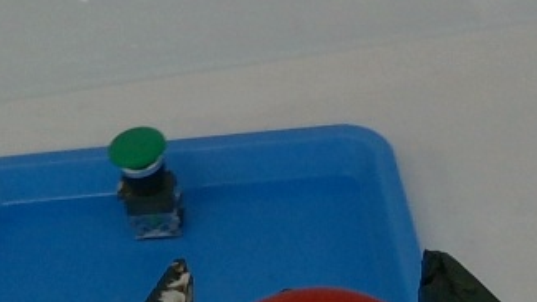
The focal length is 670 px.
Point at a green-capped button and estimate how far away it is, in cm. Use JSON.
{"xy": [139, 146], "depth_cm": 42.1}
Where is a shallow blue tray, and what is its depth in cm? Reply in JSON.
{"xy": [28, 274], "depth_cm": 44.7}
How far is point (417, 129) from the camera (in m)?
0.53
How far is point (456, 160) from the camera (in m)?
0.49
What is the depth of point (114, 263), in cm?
44.5
